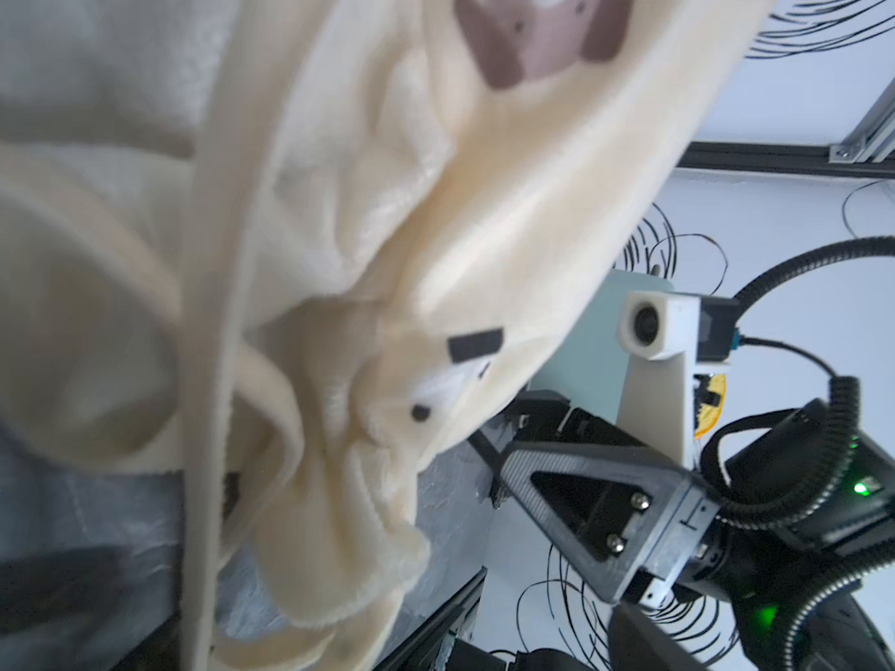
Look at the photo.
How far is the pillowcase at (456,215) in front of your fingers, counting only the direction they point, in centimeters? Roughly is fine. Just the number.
2

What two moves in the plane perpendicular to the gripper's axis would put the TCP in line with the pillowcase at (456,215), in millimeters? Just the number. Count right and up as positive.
(+10, +72)

